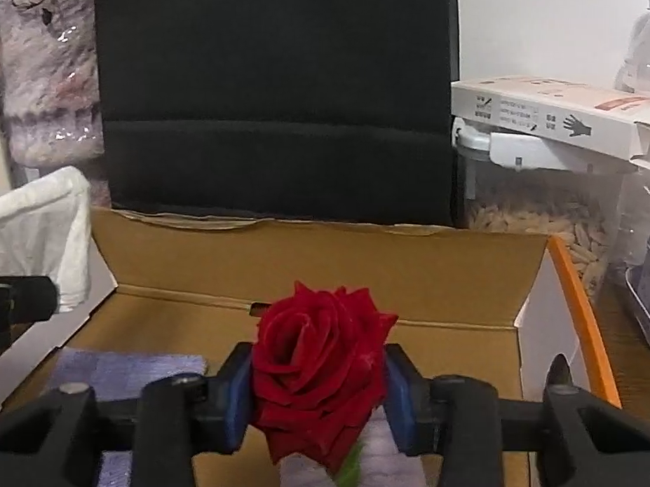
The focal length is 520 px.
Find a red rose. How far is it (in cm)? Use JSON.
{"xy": [319, 386], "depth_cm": 12.5}
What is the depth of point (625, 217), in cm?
32.0
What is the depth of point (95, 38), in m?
0.34
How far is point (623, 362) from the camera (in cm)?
27.6
